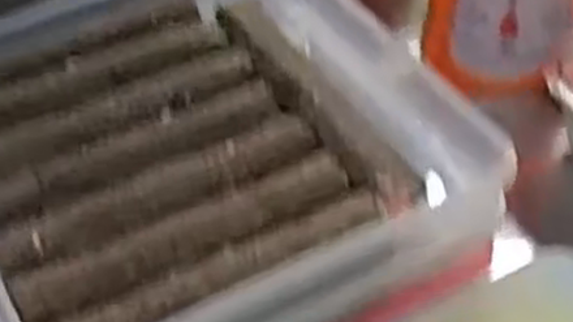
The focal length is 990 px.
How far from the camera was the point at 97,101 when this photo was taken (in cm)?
63.7

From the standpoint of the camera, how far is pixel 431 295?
1.967 feet

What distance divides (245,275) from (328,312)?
0.199 feet

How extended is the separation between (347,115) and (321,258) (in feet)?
0.36

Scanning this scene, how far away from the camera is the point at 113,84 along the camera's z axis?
0.65 meters

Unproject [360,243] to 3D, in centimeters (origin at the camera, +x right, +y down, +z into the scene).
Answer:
(4.0, 4.6, 55.4)

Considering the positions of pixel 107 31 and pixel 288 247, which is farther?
pixel 107 31

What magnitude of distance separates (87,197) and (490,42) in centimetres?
36.5

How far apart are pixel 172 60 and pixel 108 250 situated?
16.8 centimetres

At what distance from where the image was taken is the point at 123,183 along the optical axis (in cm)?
58.5

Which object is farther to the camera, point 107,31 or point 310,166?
point 107,31

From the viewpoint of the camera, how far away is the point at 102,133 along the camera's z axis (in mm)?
613

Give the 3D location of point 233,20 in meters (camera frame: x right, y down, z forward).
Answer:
(-0.037, -0.096, 0.686)

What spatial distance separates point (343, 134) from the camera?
0.61m

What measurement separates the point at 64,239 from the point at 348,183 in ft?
0.55

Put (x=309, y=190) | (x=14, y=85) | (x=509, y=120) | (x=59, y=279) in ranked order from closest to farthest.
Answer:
1. (x=59, y=279)
2. (x=309, y=190)
3. (x=14, y=85)
4. (x=509, y=120)

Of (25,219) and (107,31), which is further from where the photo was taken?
(107,31)

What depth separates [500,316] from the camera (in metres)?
0.60

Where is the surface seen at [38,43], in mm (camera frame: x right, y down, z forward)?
(-170, -80, 673)

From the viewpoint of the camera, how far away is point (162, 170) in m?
0.59

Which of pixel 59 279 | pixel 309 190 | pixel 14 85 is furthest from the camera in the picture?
pixel 14 85

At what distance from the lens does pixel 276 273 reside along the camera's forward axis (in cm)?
53.5

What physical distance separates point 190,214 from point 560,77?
0.950 feet
